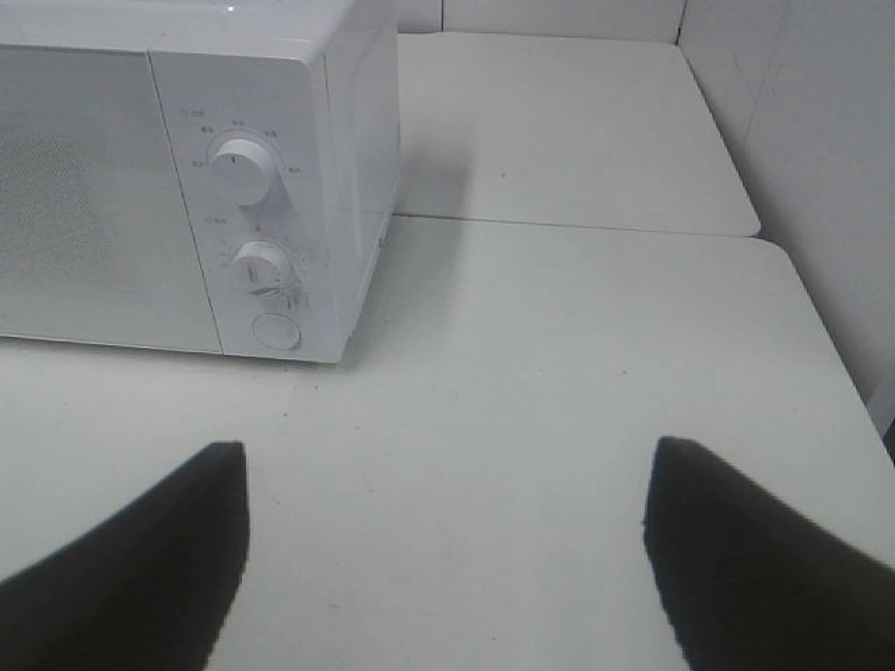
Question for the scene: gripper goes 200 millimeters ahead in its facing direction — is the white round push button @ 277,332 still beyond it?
Yes
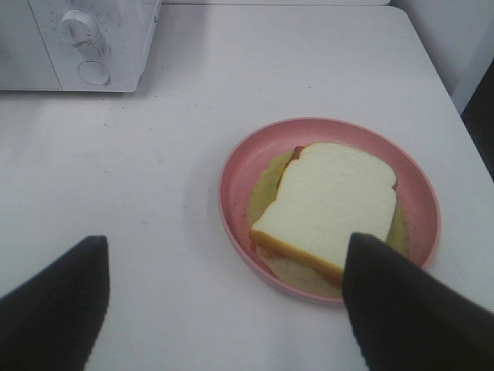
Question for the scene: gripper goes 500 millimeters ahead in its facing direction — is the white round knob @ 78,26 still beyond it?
No
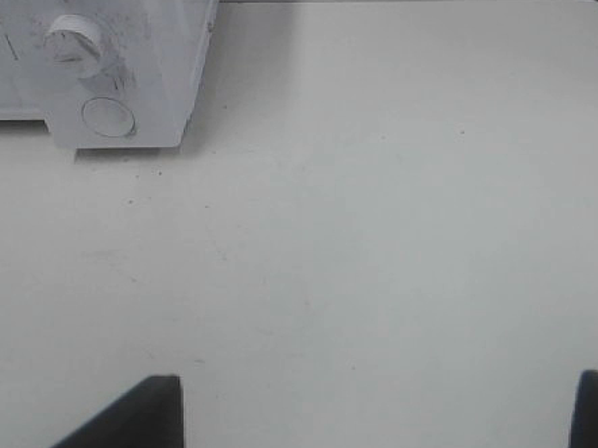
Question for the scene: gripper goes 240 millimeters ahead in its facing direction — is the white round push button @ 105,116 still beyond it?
Yes
